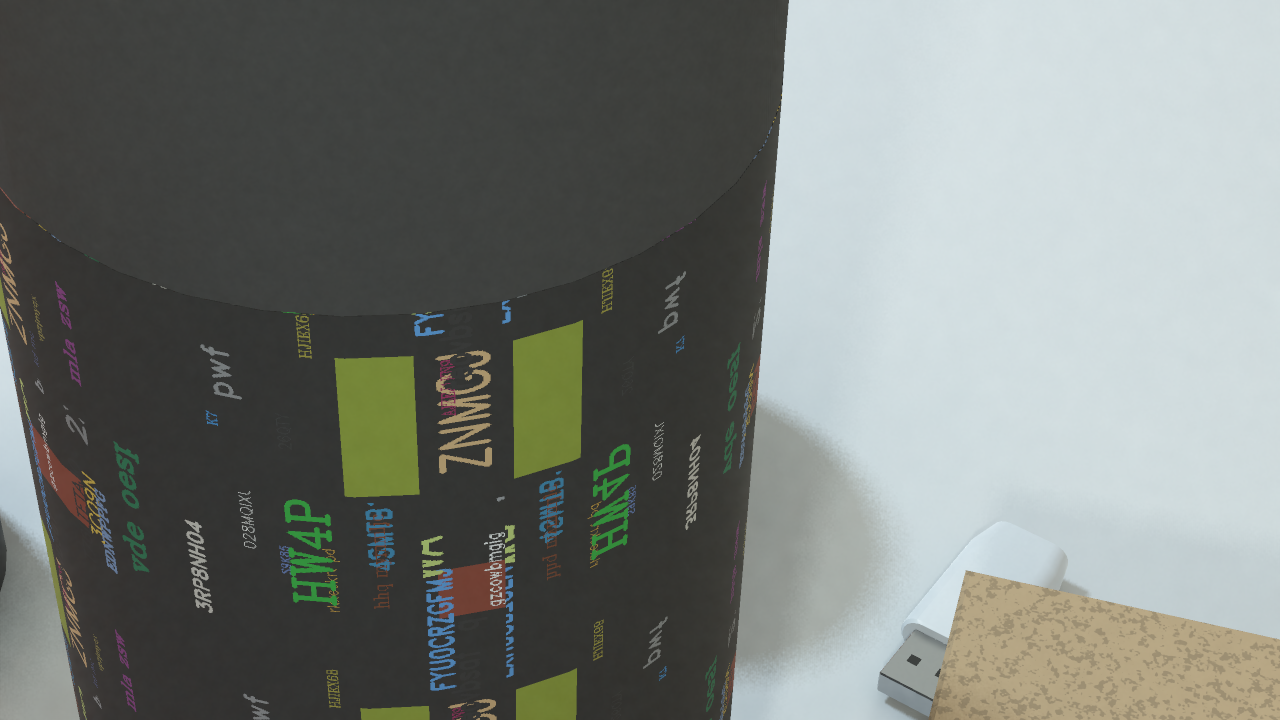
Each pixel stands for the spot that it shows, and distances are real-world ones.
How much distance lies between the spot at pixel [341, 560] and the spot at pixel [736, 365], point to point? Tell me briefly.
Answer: Approximately 4.9 cm.
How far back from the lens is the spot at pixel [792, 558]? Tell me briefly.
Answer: 42.1 cm.
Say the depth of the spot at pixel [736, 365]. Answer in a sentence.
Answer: The camera is 26.8 cm from the spot at pixel [736, 365].
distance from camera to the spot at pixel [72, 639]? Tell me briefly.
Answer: Roughly 29.3 cm from the viewpoint.
